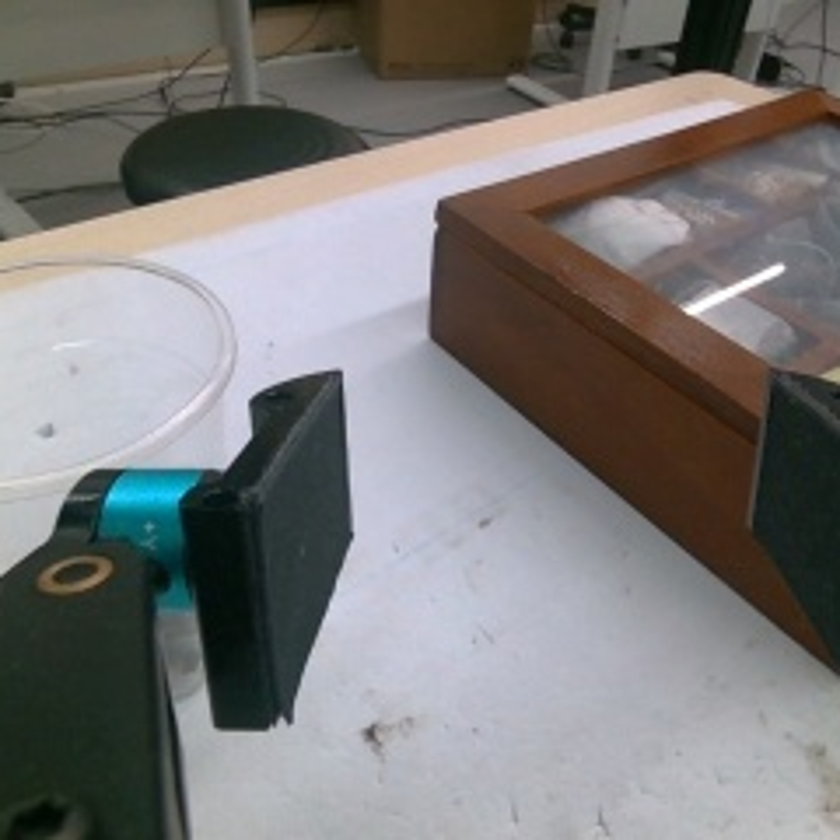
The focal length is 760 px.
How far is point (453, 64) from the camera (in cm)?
246.5
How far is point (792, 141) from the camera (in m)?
0.377
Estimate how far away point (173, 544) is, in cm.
8.0
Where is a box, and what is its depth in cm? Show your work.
Pixel: (428, 40)
Opposite edges: (362, 40), (530, 40)
Size in pixels = 530 − 362 = 168 px
Physical size ≈ 54.4 cm
Distance = focal length × physical size ÷ size in pixels = 760 × 54.4 ÷ 168 = 246.1 cm
